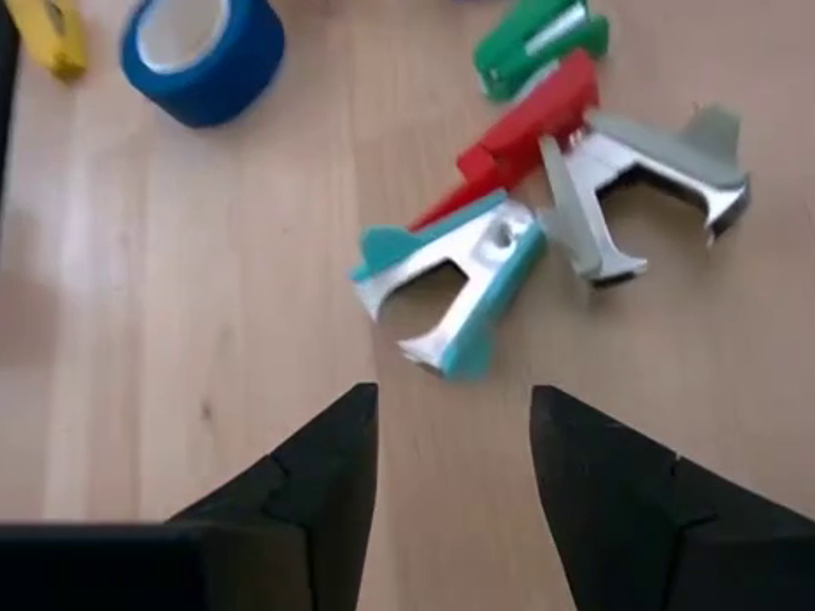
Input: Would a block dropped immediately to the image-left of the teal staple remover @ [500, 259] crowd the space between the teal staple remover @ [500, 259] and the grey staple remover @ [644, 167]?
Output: no
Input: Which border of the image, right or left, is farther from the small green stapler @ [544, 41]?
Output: left
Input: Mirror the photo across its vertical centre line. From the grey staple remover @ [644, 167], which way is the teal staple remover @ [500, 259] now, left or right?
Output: right
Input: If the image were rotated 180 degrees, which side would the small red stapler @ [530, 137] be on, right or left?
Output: left
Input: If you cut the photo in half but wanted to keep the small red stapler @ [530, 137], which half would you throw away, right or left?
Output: left
